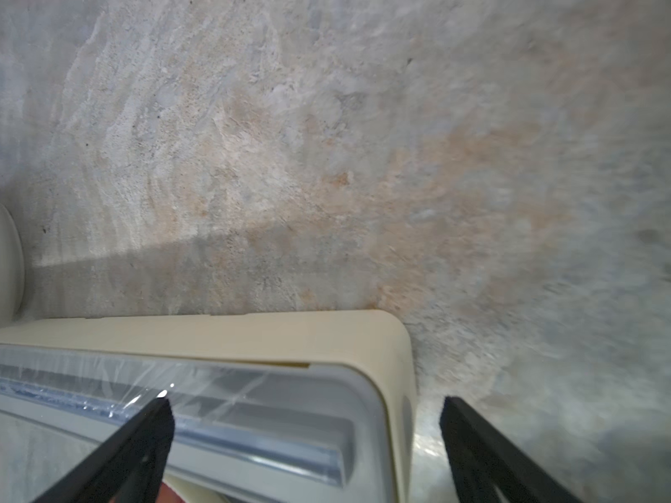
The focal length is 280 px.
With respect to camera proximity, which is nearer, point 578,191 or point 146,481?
point 146,481

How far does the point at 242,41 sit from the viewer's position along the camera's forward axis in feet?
0.51

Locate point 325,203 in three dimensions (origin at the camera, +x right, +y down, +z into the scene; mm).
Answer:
(-6, -23, 146)

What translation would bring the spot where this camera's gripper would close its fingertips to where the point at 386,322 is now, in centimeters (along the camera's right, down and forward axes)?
(2.9, -2.1, 3.3)

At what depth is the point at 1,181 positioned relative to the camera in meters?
0.27

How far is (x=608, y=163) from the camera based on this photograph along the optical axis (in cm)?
10.8

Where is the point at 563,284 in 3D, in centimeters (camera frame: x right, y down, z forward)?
(8.7, 1.2, 11.6)

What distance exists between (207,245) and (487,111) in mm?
163

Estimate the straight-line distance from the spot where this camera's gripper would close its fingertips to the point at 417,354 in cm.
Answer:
6.2

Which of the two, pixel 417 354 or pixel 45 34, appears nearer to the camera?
pixel 417 354

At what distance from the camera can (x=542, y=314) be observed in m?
0.12

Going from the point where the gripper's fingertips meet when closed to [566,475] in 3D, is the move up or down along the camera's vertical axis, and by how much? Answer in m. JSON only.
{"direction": "down", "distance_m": 0.033}

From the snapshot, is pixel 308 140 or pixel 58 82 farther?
pixel 58 82

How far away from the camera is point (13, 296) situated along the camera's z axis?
0.25 metres

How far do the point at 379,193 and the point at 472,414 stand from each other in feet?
0.29

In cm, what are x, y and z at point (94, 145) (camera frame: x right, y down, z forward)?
(-19.2, -7.9, 20.9)

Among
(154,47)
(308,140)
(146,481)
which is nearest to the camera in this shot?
(146,481)

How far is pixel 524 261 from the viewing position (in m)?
0.12

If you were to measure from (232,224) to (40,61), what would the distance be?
0.25m

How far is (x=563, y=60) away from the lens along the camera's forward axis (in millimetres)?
110

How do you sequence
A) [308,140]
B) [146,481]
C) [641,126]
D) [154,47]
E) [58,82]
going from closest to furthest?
1. [146,481]
2. [641,126]
3. [308,140]
4. [154,47]
5. [58,82]

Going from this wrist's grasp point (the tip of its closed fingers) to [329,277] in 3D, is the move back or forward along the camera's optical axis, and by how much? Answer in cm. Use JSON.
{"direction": "forward", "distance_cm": 5.4}

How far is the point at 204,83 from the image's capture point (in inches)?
6.57

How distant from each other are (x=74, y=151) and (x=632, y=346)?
1.183 feet

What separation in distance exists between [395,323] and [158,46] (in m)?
0.22

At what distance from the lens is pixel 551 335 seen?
4.65 inches

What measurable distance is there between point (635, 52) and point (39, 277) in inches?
17.03
